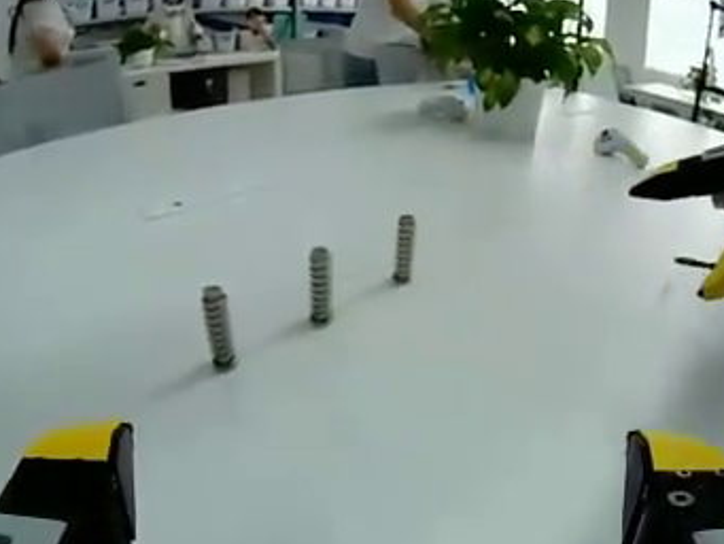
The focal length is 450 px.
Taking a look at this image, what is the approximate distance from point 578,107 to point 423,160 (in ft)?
3.331

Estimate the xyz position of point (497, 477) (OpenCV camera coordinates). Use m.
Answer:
(0.069, 0.110, 0.212)

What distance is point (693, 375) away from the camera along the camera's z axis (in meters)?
0.261

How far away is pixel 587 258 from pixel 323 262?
278 mm

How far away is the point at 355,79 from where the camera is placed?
1.610m

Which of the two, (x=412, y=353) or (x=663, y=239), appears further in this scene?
(x=663, y=239)

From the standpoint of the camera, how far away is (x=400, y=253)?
14.46 inches

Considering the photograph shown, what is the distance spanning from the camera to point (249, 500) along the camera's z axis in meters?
0.199

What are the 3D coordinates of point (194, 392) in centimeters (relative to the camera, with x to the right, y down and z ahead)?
(-10.5, 7.6, 26.1)

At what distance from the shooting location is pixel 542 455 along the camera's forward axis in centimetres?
22.1

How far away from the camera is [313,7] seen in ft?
16.482

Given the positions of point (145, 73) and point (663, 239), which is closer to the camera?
point (663, 239)

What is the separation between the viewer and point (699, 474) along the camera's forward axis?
7.2cm

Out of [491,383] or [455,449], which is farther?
[491,383]

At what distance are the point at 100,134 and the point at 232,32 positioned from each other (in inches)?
189.98

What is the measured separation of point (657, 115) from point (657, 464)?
1807 mm

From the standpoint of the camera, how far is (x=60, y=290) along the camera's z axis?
0.344 metres

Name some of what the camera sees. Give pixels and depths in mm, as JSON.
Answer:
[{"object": "potted plant", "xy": [510, 49], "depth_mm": 722}]
